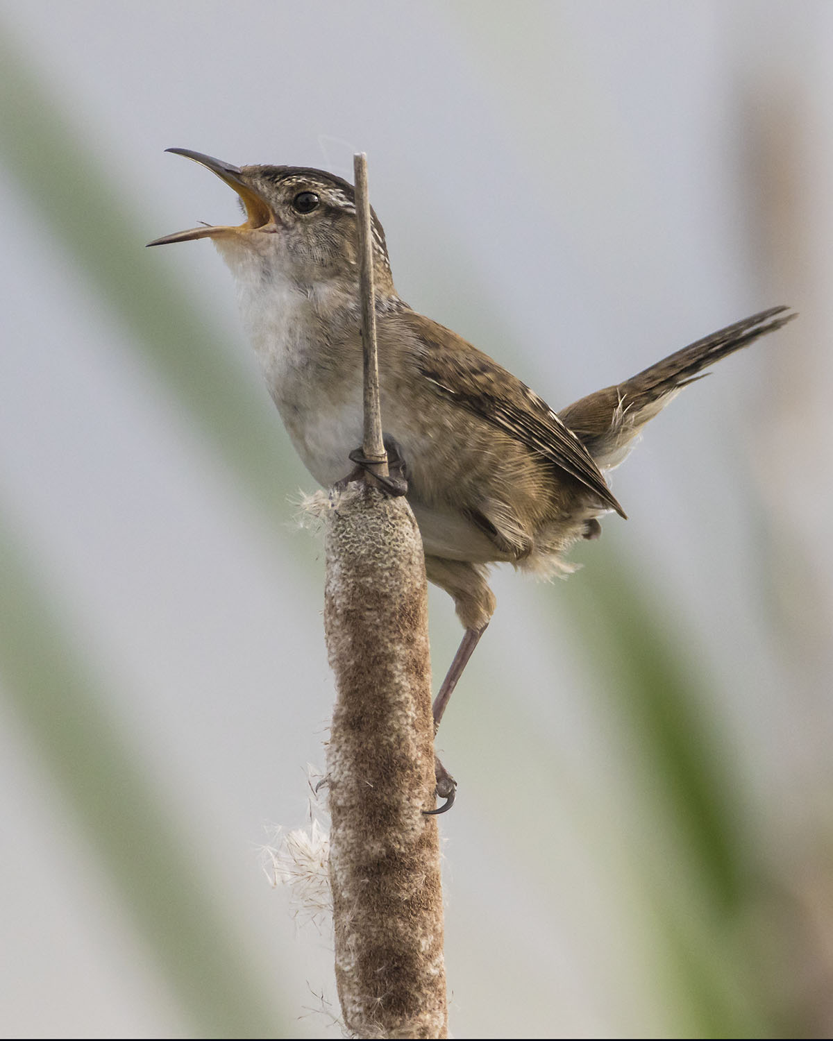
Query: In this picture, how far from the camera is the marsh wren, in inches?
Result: 9 in
